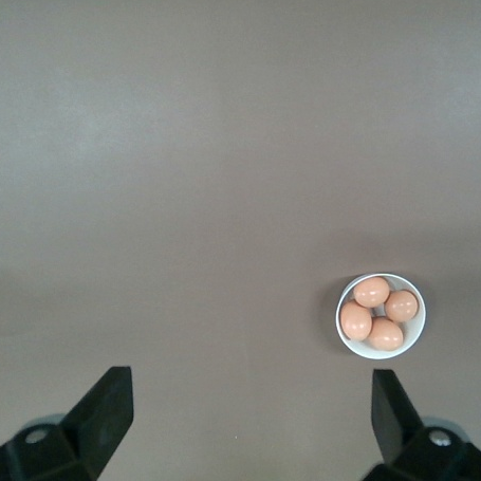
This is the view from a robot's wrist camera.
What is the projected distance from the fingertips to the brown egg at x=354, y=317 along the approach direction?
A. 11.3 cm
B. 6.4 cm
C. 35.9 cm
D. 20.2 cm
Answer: C
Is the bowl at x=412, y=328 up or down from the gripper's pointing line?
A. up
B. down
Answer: B
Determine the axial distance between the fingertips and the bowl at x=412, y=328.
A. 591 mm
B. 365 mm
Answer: B
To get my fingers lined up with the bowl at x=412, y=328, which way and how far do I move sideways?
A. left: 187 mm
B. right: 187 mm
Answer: B
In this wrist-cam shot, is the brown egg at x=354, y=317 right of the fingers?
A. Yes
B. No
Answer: A
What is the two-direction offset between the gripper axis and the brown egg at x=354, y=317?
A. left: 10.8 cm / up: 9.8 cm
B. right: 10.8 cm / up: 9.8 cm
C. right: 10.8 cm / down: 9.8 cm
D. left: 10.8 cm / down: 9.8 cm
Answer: C
